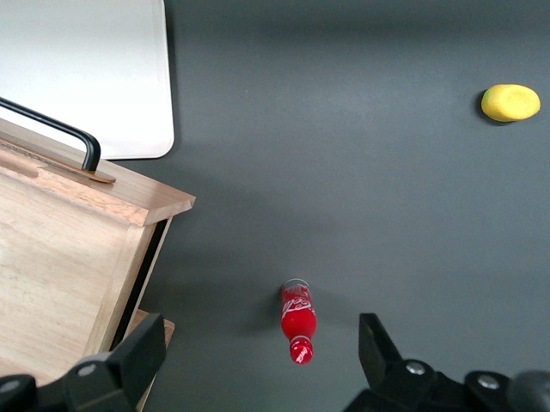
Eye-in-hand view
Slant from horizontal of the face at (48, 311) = 2°
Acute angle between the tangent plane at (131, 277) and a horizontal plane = 89°
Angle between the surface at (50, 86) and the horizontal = 0°
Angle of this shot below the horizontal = 82°
